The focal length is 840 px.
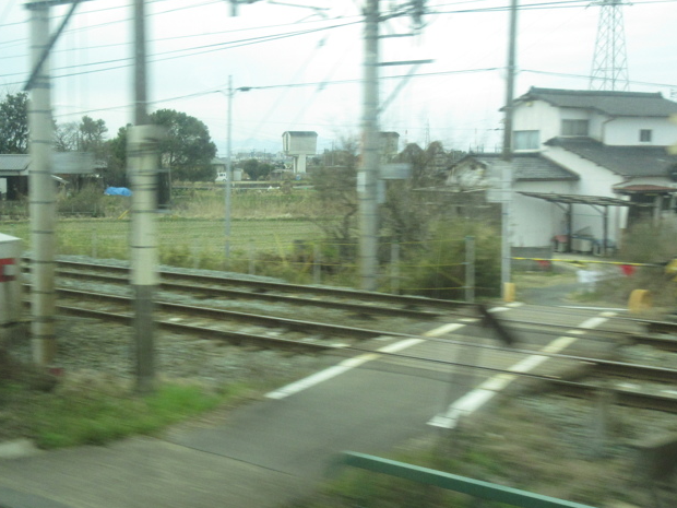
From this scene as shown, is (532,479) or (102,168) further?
(102,168)

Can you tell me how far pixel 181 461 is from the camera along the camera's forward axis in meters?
6.18

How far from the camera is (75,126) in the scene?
32.0ft

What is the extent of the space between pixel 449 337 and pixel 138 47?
547 cm

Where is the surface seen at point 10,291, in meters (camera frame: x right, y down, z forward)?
(-4.27, 0.48, 10.57)

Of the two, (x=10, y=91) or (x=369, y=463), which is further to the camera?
(x=10, y=91)

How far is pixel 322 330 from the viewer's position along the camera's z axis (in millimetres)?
11103

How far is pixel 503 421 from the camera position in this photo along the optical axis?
7.40m

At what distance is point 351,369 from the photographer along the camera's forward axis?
9181mm

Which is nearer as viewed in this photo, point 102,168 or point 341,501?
point 341,501

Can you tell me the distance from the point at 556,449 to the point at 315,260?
465 inches

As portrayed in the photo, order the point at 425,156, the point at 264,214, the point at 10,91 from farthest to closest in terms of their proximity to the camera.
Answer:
the point at 264,214 > the point at 425,156 > the point at 10,91

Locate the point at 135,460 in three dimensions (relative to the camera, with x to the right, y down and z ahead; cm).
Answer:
(-153, 156, 617)

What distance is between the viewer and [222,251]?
2224 centimetres

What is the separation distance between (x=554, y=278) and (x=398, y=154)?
444cm

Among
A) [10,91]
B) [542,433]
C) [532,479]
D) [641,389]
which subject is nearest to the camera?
[532,479]

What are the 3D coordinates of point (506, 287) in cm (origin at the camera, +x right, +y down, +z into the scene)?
(292, 60, 1502)

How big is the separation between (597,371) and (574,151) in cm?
981

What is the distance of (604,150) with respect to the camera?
59.0 ft

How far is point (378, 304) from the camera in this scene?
1363 centimetres

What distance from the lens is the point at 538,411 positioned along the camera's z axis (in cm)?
792

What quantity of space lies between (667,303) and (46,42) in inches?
437

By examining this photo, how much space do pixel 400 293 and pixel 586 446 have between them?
31.5ft
